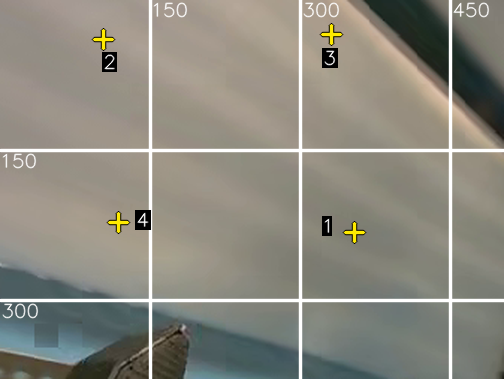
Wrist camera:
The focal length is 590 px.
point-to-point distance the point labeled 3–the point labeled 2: 26.5 cm
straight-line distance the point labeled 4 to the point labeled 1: 33.7 cm
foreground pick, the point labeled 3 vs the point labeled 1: The point labeled 3
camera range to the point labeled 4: 59.9 cm
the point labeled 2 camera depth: 54.0 cm
